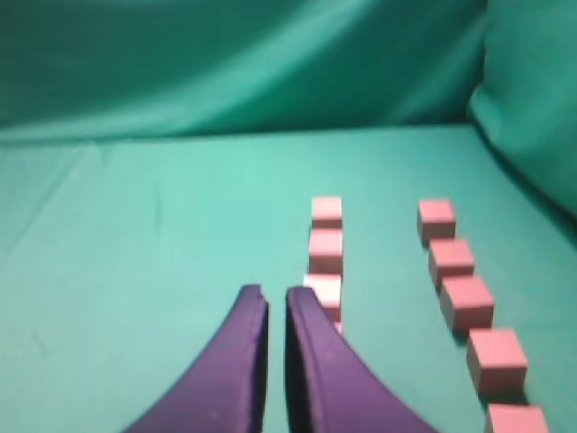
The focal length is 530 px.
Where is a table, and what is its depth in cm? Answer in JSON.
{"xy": [93, 249], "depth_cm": 51.0}
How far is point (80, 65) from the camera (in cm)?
67.5
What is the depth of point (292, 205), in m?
0.548
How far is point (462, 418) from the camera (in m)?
0.338
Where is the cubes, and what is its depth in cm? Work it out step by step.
Location: (451, 260)
Edges: (429, 267), (472, 251)
Size in pixels = √((472 - 429)² + (267 - 251)²) = 46 px
Physical size ≈ 3.5 cm
Depth = focal length × physical size / size in pixels = 530 × 3.5 / 46 = 40.3 cm
